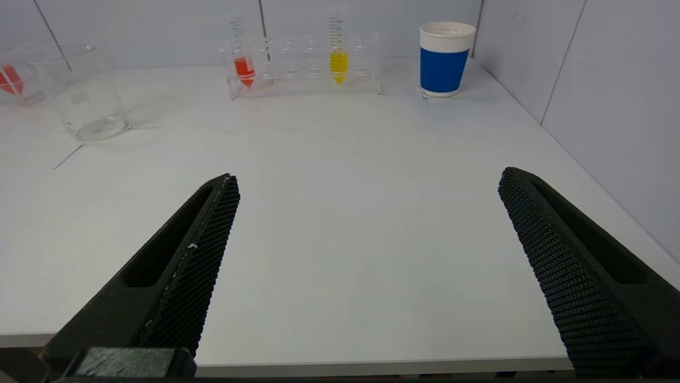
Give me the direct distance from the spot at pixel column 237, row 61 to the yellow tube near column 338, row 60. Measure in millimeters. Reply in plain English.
It's about 152 mm.

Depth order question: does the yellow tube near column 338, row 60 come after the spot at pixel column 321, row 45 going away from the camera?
no

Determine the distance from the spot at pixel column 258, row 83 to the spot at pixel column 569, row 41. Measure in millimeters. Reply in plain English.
About 417 mm.

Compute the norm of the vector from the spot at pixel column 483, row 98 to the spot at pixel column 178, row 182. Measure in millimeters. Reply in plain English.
They're about 428 mm apart.

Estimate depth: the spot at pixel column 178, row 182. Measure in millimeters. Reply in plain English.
The spot at pixel column 178, row 182 sits about 365 mm away.

